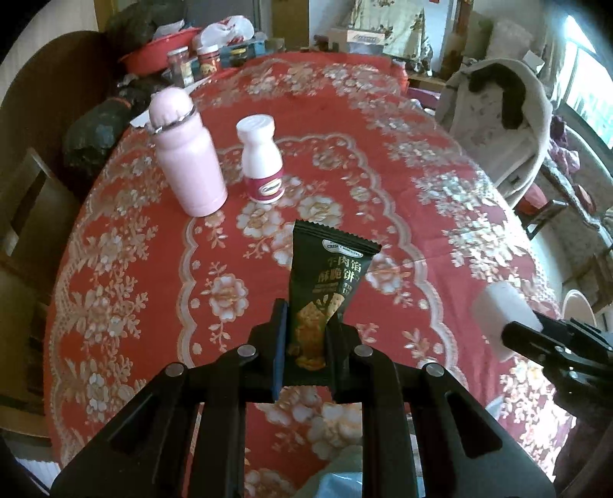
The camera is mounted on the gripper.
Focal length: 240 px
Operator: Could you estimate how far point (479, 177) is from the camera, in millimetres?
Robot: ~341 millimetres.
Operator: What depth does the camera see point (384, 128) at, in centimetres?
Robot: ~40.7 centimetres.
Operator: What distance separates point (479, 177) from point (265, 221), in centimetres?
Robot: ~39.9 centimetres.
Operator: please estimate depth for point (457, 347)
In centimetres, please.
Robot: ~19.2 centimetres.
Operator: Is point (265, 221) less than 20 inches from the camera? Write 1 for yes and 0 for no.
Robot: 1
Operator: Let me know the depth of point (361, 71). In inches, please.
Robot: ~21.5 inches.
